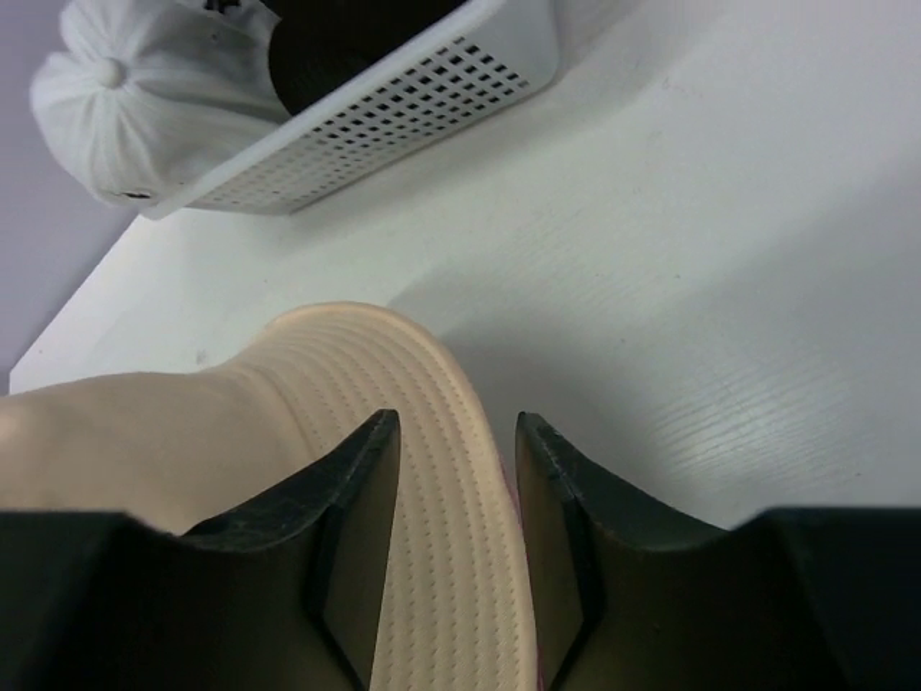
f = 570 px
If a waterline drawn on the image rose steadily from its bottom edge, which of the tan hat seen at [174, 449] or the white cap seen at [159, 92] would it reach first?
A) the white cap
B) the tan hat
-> B
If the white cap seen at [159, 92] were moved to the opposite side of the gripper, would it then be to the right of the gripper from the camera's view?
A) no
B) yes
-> B
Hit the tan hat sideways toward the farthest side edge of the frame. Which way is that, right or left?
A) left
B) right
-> B
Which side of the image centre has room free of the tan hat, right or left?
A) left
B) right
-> B
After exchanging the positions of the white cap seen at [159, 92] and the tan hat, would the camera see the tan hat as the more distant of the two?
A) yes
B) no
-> A
